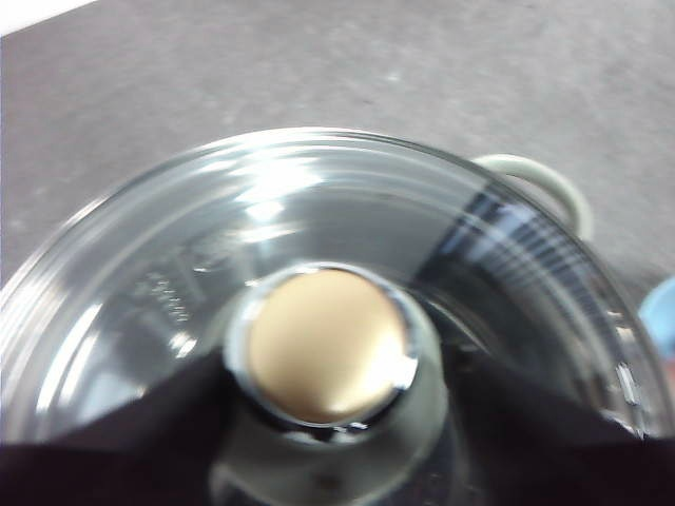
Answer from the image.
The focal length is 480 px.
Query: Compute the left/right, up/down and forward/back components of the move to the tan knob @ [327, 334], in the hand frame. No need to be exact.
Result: 0 cm to the left, 1 cm up, 1 cm back.
